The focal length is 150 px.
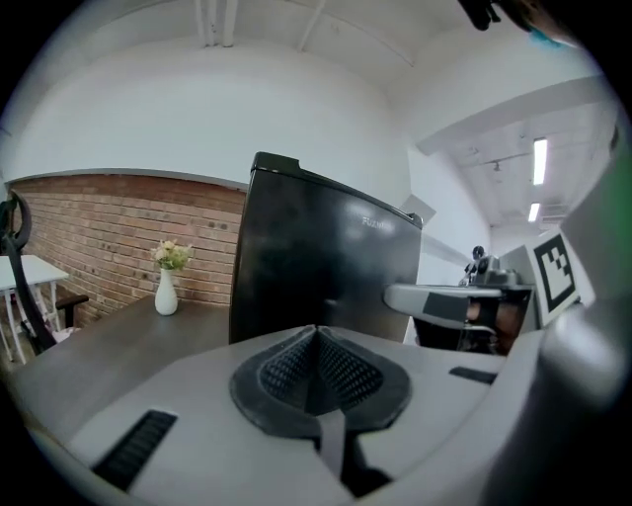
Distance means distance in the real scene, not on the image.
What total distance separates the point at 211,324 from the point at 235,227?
0.531 meters

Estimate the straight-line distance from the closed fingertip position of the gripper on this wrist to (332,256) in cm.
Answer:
12.9

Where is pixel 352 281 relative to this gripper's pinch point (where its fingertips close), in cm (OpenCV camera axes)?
(5.3, -0.4, 13.8)

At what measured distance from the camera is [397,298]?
10.5 centimetres

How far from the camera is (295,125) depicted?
800 mm

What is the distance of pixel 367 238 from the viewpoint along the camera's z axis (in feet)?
0.850

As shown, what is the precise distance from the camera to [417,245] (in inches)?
13.45

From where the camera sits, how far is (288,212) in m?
0.199

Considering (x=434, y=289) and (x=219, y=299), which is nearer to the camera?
(x=434, y=289)

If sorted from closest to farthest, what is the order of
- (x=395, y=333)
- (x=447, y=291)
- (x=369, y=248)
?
(x=447, y=291) → (x=369, y=248) → (x=395, y=333)

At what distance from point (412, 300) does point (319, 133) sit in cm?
114.8

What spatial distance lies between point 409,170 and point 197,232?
144.0 cm

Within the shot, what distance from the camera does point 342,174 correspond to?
93.8 cm

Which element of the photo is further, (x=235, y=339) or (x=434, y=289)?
(x=235, y=339)

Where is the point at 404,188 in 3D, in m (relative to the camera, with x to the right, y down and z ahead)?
(0.637, -0.464, 0.938)

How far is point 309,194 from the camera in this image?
0.688 feet

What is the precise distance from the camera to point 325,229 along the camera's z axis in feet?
0.728

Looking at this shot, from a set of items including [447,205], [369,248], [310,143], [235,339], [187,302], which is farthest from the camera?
[447,205]

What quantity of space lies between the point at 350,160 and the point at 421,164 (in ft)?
2.042

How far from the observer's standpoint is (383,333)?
28.9 cm

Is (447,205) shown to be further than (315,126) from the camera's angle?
Yes

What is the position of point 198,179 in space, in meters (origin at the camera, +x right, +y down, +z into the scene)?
(-0.641, -0.401, 0.646)

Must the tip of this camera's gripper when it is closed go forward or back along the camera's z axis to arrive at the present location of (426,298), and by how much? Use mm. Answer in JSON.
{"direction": "back", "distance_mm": 19}

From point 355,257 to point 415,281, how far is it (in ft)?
0.733

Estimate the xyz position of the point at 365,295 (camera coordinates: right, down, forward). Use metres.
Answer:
(0.092, 0.079, 0.261)

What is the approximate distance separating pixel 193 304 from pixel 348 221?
917mm

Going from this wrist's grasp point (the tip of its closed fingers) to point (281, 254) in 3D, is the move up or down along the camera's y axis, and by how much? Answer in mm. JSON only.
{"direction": "up", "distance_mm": 51}
